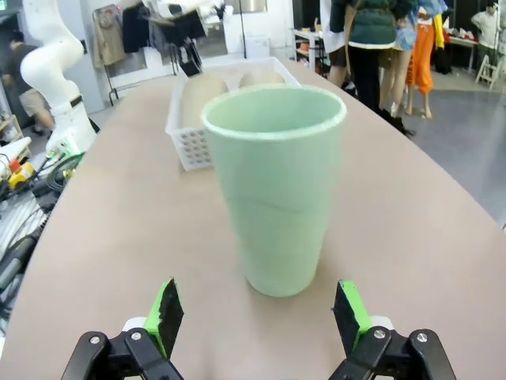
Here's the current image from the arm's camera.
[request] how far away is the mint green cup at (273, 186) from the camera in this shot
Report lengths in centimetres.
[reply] 15.1 centimetres
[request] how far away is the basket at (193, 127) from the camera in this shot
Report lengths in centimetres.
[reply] 37.5 centimetres
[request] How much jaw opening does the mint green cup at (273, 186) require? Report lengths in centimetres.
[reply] 7.1 centimetres
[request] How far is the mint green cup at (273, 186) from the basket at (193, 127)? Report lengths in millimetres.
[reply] 260 millimetres
